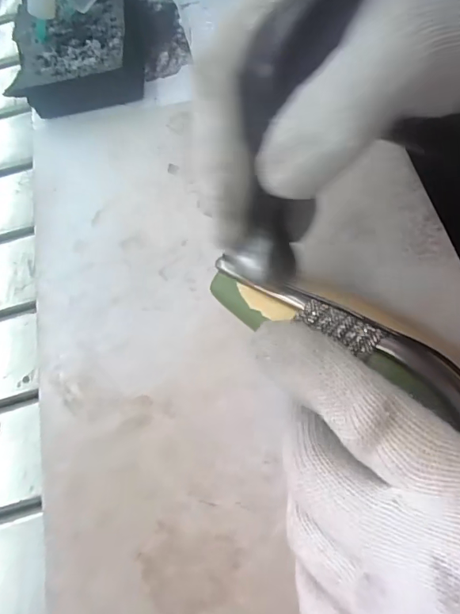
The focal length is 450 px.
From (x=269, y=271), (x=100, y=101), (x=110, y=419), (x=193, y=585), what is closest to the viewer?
(x=269, y=271)

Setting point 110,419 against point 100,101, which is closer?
point 110,419

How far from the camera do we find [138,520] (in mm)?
253

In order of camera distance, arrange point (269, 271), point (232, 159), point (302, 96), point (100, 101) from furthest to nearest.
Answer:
point (100, 101), point (269, 271), point (232, 159), point (302, 96)

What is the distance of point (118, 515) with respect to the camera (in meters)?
0.26

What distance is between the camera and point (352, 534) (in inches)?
6.21

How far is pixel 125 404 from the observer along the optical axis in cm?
27.0

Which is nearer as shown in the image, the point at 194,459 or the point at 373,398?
the point at 373,398

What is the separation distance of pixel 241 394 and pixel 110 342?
81 mm

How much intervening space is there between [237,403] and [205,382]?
0.068 ft

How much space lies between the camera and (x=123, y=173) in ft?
0.99

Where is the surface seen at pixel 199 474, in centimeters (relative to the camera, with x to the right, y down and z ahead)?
(-1.3, 8.0, 25.3)

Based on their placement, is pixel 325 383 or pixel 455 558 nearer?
pixel 455 558

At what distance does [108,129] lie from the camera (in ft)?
1.05

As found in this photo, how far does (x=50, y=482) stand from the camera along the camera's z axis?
26.6 cm

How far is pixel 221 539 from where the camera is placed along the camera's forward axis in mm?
245

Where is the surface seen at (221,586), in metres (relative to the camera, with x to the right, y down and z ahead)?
(-0.001, 0.124, 0.241)

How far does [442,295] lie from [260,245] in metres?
0.13

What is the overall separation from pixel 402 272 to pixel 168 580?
0.626 ft

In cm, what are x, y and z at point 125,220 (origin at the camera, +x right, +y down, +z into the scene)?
(-6.5, -5.8, 29.5)

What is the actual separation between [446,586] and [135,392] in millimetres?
178

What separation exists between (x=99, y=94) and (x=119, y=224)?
0.10 m

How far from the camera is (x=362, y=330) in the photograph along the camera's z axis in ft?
0.57
